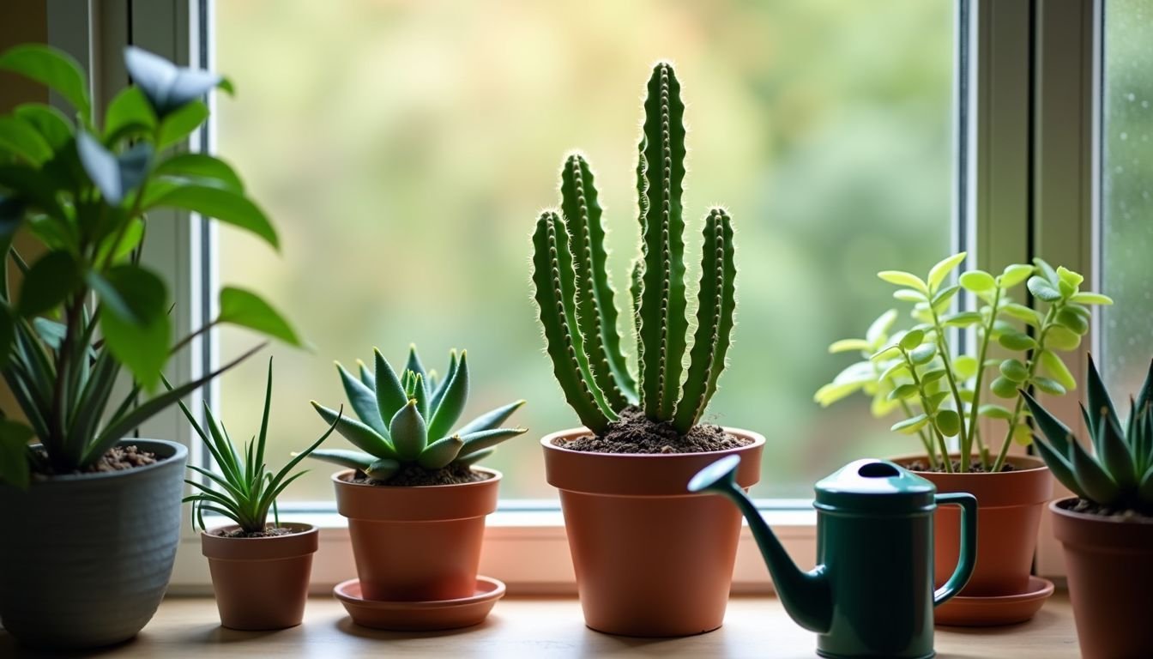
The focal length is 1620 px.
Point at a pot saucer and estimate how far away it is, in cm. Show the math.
Position in the image: (419, 608)
Edges: (346, 608), (503, 595)
Size in the image = sqrt((503 - 346)^2 + (608 - 595)^2) = 158 px
Actual size ≈ 11.0 cm
Depth = focal length * actual size / size in the image = 1620 * 11.0 / 158 = 112.8 cm
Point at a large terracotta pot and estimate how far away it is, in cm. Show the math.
Position in the image: (649, 535)
Edges: (582, 428), (707, 629)
Size in the image = sqrt((707 - 582)^2 + (629 - 428)^2) = 237 px
Actual size ≈ 16.1 cm
Depth = focal length * actual size / size in the image = 1620 * 16.1 / 237 = 110.1 cm
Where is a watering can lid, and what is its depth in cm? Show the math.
Position in the image: (874, 488)
Edges: (814, 487), (935, 489)
Size in the image = sqrt((935 - 814)^2 + (489 - 487)^2) = 121 px
Actual size ≈ 7.7 cm
Depth = focal length * actual size / size in the image = 1620 * 7.7 / 121 = 103.1 cm
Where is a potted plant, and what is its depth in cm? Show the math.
Position in the image: (653, 408)
Edges: (653, 72), (653, 635)
Size in the image = 635 - 72 = 563 px
Actual size ≈ 38.9 cm
Depth = focal length * actual size / size in the image = 1620 * 38.9 / 563 = 111.9 cm
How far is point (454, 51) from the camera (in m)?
1.293
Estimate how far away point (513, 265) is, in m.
1.312
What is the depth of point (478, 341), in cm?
131.4
